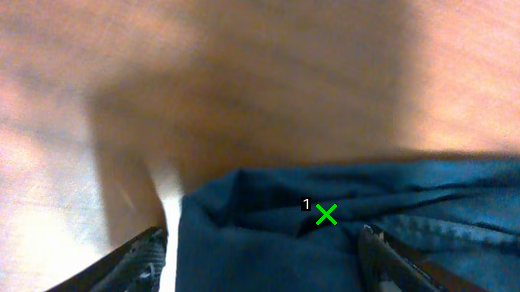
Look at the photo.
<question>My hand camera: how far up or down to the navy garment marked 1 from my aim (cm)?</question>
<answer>Up: 0.2 cm.</answer>
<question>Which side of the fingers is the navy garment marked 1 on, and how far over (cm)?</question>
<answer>Right: 2.6 cm.</answer>
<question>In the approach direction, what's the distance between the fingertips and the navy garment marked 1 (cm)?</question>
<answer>Approximately 1.1 cm.</answer>
